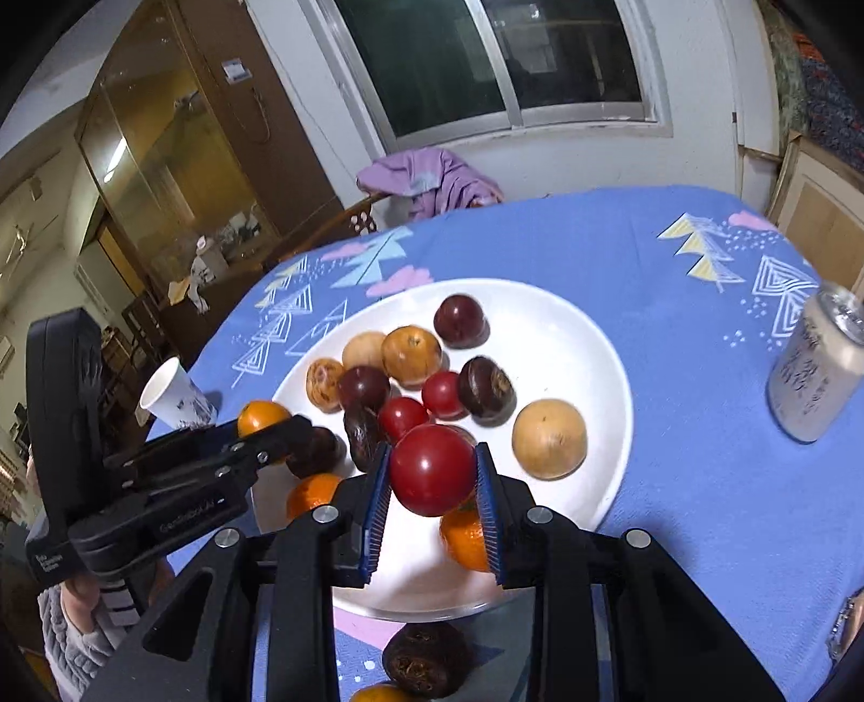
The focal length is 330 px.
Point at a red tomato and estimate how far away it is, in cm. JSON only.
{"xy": [432, 469], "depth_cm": 10.1}
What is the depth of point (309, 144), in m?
1.09
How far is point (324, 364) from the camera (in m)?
0.25
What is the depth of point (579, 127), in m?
0.87
